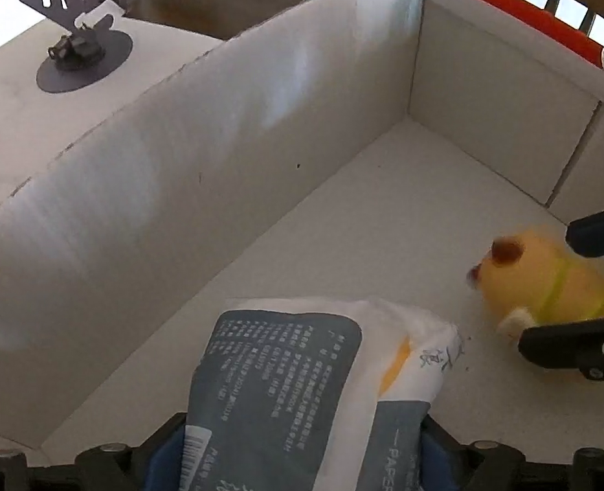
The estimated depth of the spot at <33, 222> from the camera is 5.2 inches.
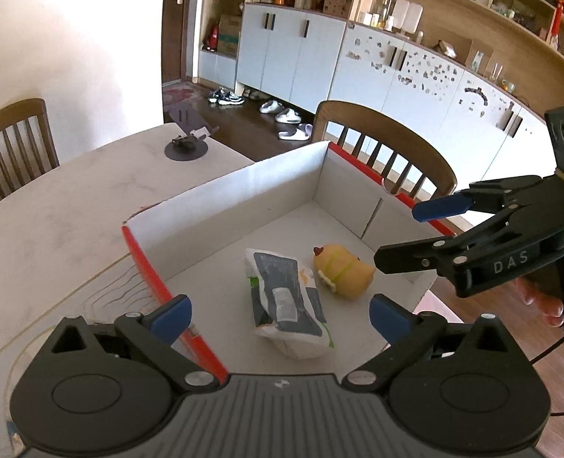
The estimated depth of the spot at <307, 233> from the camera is 15.4 inches.
